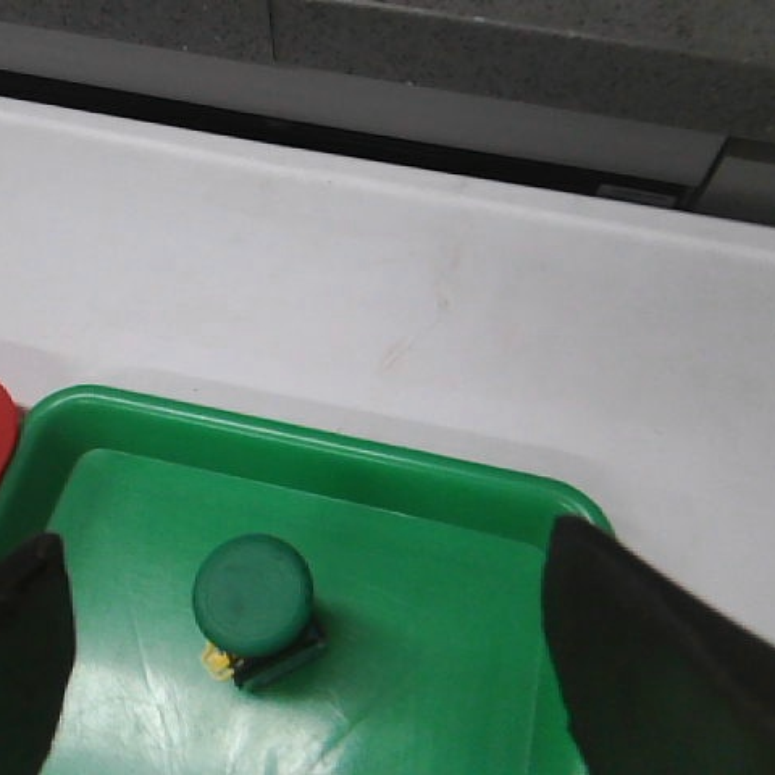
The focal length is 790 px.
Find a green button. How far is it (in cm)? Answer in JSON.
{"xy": [252, 585], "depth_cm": 24.4}
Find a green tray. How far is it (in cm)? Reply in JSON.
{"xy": [422, 544], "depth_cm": 32.5}
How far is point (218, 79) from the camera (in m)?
0.428
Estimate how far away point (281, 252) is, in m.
0.408
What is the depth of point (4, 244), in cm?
42.2
